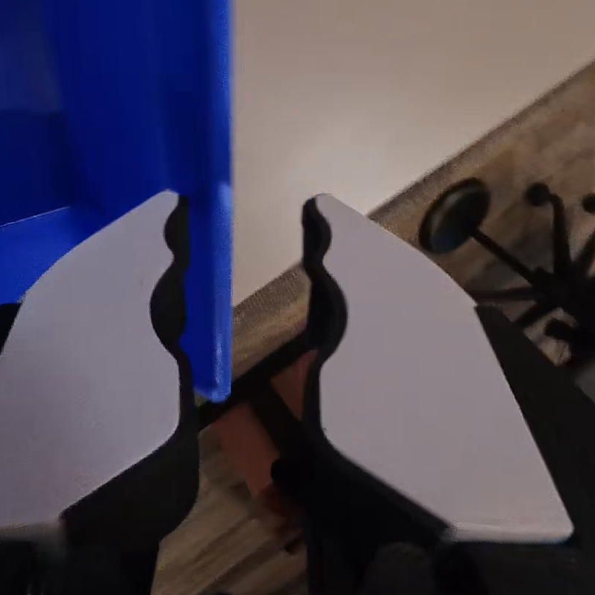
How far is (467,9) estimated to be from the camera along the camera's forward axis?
0.277 metres

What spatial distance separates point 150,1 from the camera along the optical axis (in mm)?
118

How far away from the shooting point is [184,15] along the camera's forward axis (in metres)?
0.110

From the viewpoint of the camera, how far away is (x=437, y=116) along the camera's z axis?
1.032ft

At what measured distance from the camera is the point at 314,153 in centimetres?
28.3
